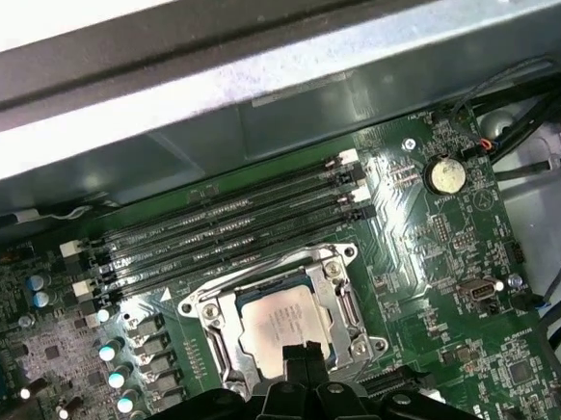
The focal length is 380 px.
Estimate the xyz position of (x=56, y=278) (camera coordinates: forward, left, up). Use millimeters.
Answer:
(202, 120, -37)

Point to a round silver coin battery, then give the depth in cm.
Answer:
(445,174), 21.2 cm

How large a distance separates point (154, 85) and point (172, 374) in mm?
179

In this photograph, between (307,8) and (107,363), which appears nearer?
(307,8)

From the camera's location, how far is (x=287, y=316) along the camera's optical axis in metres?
0.20

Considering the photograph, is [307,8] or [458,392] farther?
[458,392]

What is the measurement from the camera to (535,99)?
0.780 ft

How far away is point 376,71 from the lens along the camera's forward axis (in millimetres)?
115

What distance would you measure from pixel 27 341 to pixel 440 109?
26.0cm

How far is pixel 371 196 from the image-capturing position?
21.5 cm

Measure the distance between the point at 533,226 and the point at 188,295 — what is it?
0.698 ft

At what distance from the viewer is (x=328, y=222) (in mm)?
210

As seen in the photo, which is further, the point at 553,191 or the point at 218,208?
the point at 553,191

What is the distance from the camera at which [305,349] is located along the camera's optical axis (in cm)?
14.7

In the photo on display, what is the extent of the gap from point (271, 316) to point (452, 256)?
0.357 feet

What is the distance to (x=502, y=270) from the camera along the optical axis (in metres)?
0.22

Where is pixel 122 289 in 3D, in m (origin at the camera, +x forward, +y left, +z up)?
(0.203, 0.084, -0.042)

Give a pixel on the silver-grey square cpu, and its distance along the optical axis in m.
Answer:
(280,322), 0.202 m

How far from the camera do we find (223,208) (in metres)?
0.21
